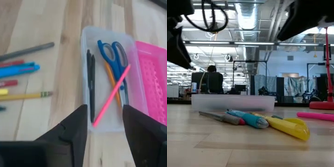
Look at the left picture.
As far as I can tell, point (80, 22) is 358 millimeters from the camera.
Relative to the camera, point (134, 99) is deeper than point (31, 65) by 56 millimeters.
Going straight from the pink pen near (111, 96) to point (80, 22) covers 191 millimeters.
Point (60, 96) and point (21, 107) are 68 millimeters apart.
From the camera's viewpoint, the farther of point (162, 89) and the pink pen near (111, 96) is point (162, 89).
